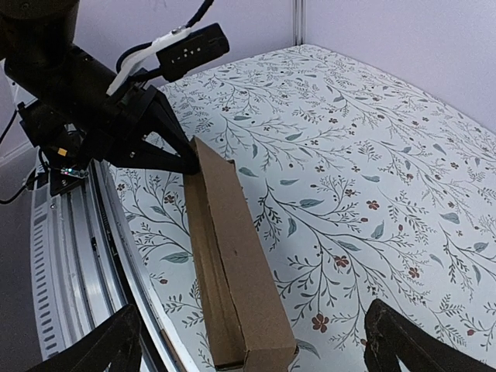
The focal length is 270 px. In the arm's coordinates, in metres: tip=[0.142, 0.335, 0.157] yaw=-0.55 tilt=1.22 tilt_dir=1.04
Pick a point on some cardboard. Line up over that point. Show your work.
Cardboard: pixel (249, 328)
Where the gripper would land: (259, 345)
Error right in the image ≈ -0.006 m
Error up in the image ≈ 0.010 m
Image right, in the arm's axes = (cos(yaw), sin(yaw)) = (cos(-0.55), sin(-0.55)) = (0.853, -0.523)
Image up, in the arm's axes = (-sin(yaw), cos(yaw)) = (0.523, 0.853)
Move = error right × image right + error up × image up = -0.006 × (0.853, -0.523) + 0.010 × (0.523, 0.853) = (0.000, 0.012) m
Target = tip + move = (0.142, 0.335) + (0.000, 0.012) = (0.142, 0.347) m
Distance to move = √(0.000² + 0.012²) = 0.012 m
Lined up before the move (within 0.02 m)? 0.012 < 0.02, so yes
